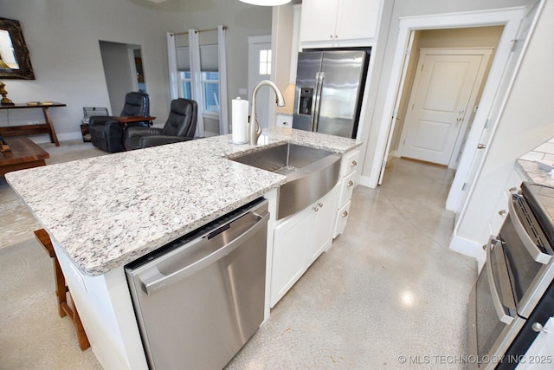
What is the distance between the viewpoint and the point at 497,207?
6.11 ft

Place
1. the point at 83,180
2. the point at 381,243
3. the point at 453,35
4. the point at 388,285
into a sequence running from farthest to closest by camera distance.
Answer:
the point at 453,35 → the point at 381,243 → the point at 388,285 → the point at 83,180

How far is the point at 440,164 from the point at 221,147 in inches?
186

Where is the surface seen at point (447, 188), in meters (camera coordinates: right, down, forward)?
(2.55, 0.05, 3.65)

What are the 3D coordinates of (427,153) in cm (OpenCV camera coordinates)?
(296, -61, 482)

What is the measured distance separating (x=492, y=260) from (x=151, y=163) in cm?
187

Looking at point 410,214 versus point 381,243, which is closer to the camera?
point 381,243

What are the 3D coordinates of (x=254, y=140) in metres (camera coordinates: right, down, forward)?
(-0.15, -0.30, 1.67)

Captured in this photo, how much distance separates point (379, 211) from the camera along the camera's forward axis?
113 inches

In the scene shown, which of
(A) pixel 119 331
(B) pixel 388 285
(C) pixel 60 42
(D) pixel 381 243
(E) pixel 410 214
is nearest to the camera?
(A) pixel 119 331

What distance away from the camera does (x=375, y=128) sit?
10.8 feet

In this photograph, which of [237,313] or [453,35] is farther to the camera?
[453,35]

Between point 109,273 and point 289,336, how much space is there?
1123 mm

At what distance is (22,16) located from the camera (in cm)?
436

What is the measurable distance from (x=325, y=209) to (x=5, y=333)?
1.99 metres

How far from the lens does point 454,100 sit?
434cm

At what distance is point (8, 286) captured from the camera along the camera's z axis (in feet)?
5.31

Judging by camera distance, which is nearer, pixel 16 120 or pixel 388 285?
pixel 388 285

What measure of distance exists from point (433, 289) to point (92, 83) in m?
7.04

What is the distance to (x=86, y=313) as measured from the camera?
0.98 m

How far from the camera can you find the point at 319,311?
1564 millimetres

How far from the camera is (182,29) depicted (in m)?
5.92

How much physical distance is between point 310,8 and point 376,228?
270 centimetres
